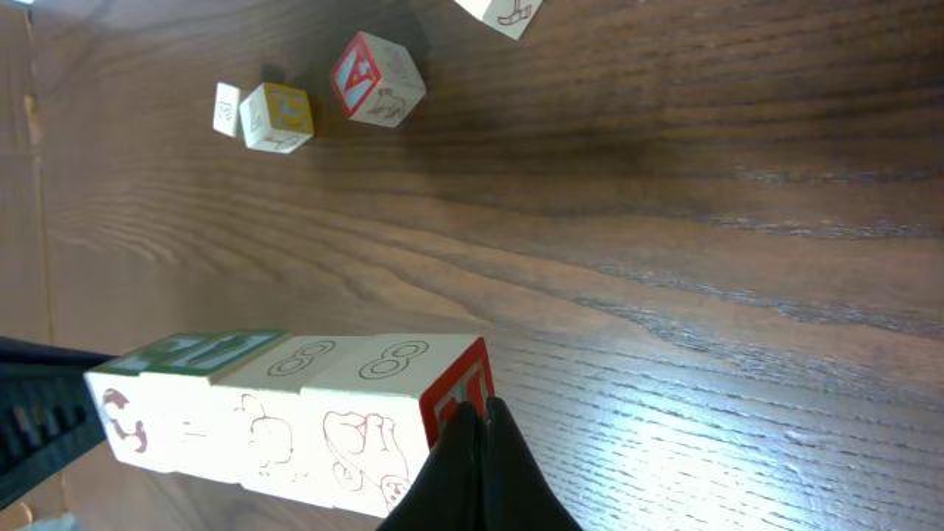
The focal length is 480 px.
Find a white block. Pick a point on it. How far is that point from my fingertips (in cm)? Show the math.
Where the fingertips would meet: at (466, 439), depth ≈ 9.5 cm
White block: at (378, 83), depth ≈ 21.6 cm
Ahead = object depth - fingertip depth = 21.6 - 9.5 = 12.1 cm
Right of the fingertips ≈ -4.0 cm
Down from the fingertips ≈ -11.6 cm
Distance = sqrt(ahead^2 + right^2 + down^2) = sqrt(12.1^2 + (-4.0)^2 + (-11.6)^2) = 17.2 cm
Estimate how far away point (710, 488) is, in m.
0.169
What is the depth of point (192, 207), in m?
0.413
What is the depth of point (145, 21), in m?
0.450
